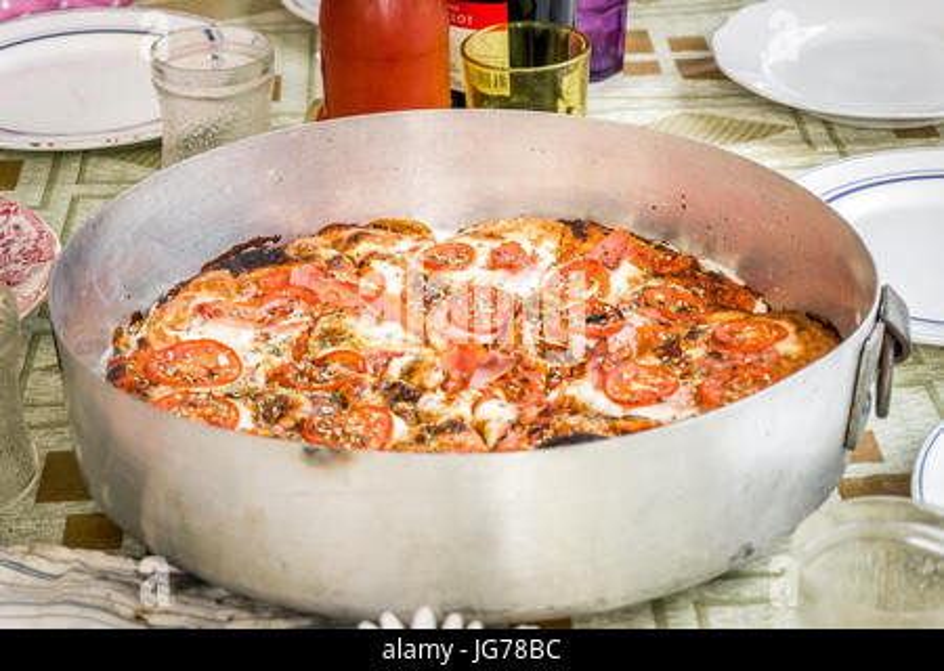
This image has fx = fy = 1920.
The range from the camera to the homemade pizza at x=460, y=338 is 41.0 inches.
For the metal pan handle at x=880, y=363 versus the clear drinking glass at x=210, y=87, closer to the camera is the metal pan handle.
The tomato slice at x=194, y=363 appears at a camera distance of 40.1 inches.
